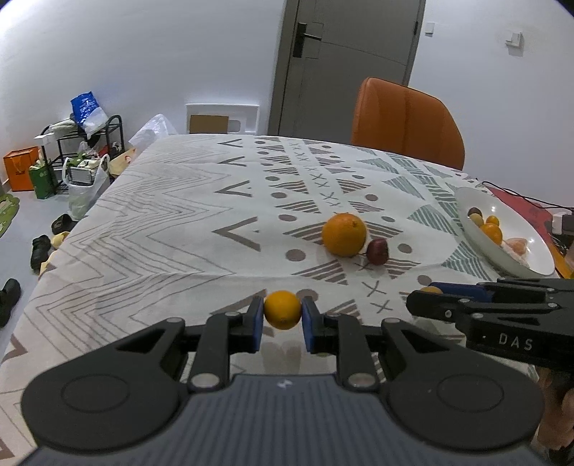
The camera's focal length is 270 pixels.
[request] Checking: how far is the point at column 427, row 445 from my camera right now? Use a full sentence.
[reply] The point at column 427, row 445 sits 0.035m from the camera.
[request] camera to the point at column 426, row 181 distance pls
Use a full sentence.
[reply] Measured from the camera, the point at column 426, row 181 is 0.425m away.
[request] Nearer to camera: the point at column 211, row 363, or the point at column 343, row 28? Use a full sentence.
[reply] Of the point at column 211, row 363 and the point at column 343, row 28, the one in front from the camera's view is the point at column 211, row 363.
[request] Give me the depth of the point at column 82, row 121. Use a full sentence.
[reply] The distance from the camera to the point at column 82, row 121 is 1.152m.
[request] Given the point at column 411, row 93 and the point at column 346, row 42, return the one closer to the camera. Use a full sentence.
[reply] For the point at column 411, row 93 versus the point at column 346, row 42, closer to the camera is the point at column 411, row 93.
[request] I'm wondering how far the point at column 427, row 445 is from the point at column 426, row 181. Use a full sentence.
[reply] Measured in 3D, the distance from the point at column 426, row 181 to the point at column 427, row 445 is 0.474m.
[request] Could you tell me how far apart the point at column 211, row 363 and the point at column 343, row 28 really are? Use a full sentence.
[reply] distance from the point at column 211, row 363 to the point at column 343, row 28 is roughly 1.764m
